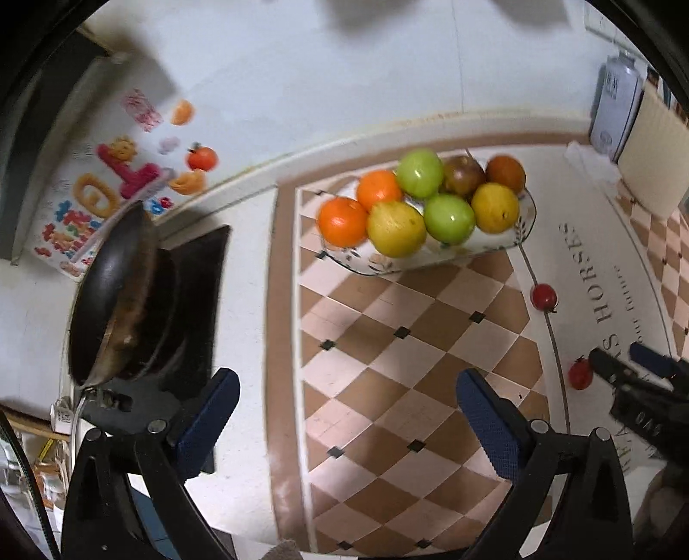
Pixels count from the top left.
Operator: Could you check if point (x=378, y=504) is closer to the camera than 47 centimeters?
Robot: yep
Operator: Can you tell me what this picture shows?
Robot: A robot gripper is over a kitchen counter with a plate of assorted fruit on a checkered surface, two small red fruits to the right, and a dark pan on a stove to the left.
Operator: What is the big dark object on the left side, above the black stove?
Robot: A frying pan or wok
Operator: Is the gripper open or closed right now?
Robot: The gripper is open.
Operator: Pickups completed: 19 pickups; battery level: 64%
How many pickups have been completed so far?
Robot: 19 pickups
Operator: How do point (x=404, y=409) and point (x=443, y=79) compare, which is closer to the camera? Tell me briefly.
Robot: Going with point (x=404, y=409).
